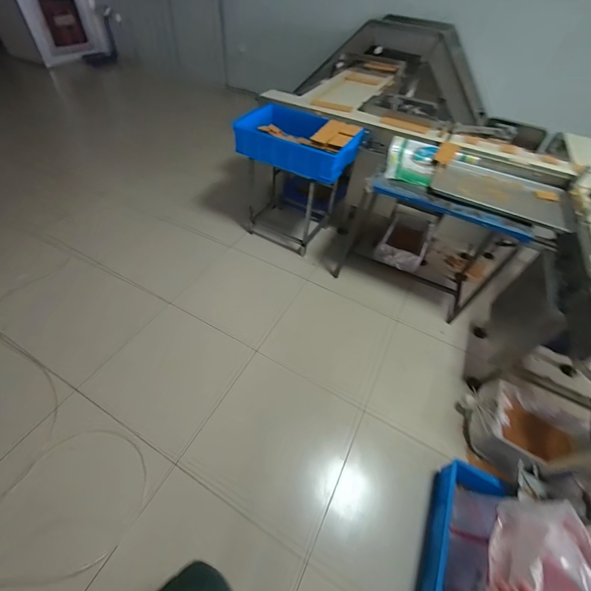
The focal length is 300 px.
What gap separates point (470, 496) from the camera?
109.1 centimetres

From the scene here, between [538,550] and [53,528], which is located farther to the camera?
[53,528]

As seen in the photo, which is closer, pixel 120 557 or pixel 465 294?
pixel 120 557

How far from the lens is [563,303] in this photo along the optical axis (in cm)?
110.0

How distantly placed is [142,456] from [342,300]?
128.3 cm

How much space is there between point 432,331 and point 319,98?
5.183ft

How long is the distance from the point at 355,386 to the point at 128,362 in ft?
3.865

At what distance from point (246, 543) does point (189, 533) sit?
21.4cm

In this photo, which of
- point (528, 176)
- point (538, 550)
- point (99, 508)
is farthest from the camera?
point (528, 176)

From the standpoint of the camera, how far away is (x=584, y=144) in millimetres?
1715

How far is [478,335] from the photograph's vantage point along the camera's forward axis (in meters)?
1.660

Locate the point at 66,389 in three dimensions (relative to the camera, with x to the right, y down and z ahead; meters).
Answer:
(-1.152, 0.472, 1.468)

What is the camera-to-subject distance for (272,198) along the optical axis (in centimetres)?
234.9

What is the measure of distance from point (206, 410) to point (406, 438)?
2.936 ft

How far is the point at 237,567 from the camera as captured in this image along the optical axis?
3.417ft

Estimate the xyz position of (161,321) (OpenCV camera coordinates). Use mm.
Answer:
(-766, 145, 1670)

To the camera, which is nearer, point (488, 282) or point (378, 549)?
point (378, 549)

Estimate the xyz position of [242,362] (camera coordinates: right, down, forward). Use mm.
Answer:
(-278, 345, 1529)

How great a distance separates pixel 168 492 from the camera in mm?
1169

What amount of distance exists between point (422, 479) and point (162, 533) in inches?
39.77

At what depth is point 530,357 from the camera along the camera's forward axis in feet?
5.240

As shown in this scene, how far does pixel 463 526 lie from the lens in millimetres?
1075

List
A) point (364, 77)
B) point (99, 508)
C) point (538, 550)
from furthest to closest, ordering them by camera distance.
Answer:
point (364, 77) > point (99, 508) > point (538, 550)
